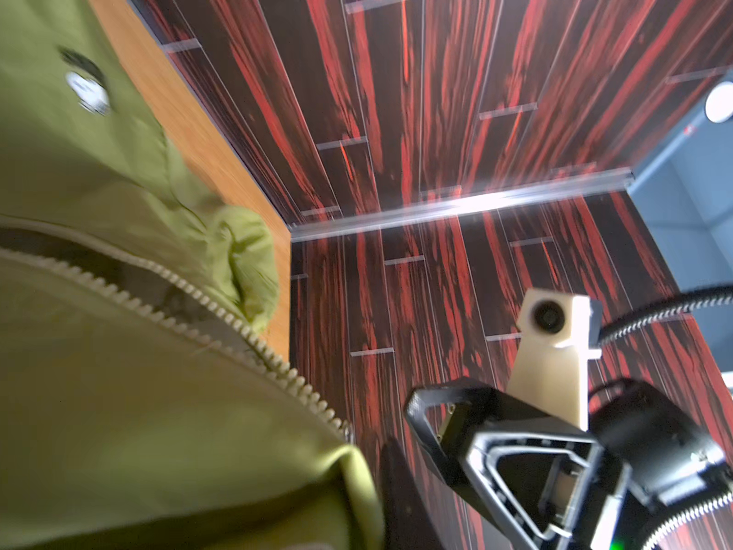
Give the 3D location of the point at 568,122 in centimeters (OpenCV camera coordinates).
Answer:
(42.2, -29.9, 66.4)

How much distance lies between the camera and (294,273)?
890 mm

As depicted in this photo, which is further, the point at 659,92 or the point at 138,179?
the point at 659,92

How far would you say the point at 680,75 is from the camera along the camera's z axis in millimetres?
583

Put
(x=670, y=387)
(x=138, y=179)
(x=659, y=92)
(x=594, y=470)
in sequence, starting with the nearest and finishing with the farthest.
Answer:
(x=594, y=470) < (x=138, y=179) < (x=659, y=92) < (x=670, y=387)

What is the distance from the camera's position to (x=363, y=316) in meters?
0.82

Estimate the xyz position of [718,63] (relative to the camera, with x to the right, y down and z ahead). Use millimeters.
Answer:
(625, -353, 570)

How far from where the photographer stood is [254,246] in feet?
1.59

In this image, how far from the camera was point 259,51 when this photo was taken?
47.7 cm

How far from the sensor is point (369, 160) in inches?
27.80

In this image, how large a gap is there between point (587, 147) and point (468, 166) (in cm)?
27.2

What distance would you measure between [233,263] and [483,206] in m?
0.69

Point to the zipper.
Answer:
(190, 294)

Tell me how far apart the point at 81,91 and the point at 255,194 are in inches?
16.67

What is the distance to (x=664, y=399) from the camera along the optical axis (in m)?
0.22

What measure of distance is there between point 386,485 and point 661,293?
0.95 metres

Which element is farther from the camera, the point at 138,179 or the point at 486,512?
the point at 138,179

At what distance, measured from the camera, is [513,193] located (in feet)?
2.83
